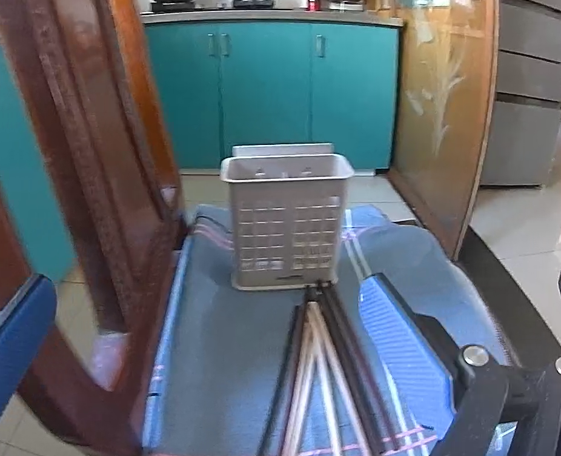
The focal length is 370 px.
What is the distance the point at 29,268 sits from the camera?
0.490ft

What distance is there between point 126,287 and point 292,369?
184mm

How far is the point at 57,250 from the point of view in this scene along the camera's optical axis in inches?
38.02

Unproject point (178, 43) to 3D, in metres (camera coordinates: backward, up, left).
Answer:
(-1.449, 0.808, 0.431)

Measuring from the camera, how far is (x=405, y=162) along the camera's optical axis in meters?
1.681

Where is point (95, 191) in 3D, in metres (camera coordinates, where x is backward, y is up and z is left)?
(-0.244, 0.024, 0.133)

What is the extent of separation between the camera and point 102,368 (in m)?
0.238

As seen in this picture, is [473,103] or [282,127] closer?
[473,103]

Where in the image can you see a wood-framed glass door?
(434, 24)

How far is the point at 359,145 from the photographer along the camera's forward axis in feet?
5.830

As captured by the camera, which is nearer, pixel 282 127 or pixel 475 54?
pixel 475 54

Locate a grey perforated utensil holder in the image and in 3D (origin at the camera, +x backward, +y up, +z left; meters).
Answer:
(286, 221), at (-0.421, 0.007, -0.007)

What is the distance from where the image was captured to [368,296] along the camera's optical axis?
115 mm

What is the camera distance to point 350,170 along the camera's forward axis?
41.6 cm

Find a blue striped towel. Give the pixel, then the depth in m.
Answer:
(222, 358), 0.364 m

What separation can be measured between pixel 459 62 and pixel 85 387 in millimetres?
1354

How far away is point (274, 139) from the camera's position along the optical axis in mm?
1723

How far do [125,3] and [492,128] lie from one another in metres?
1.782

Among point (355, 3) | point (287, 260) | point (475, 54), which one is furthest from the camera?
point (355, 3)

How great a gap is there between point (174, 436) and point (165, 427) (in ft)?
0.042

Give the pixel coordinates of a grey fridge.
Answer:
(525,24)
